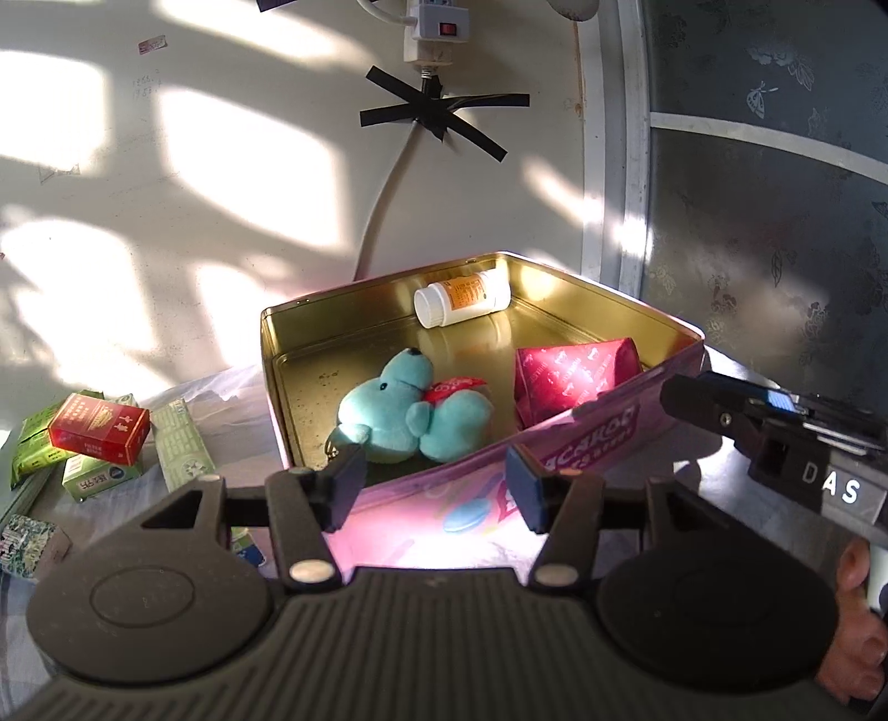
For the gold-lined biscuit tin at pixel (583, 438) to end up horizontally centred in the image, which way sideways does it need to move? Left.
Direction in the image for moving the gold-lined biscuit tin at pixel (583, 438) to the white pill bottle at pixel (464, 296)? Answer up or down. Up.
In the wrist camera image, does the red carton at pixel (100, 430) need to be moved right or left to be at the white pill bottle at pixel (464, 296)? Right.
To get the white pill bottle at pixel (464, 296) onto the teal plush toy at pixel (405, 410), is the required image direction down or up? Down.
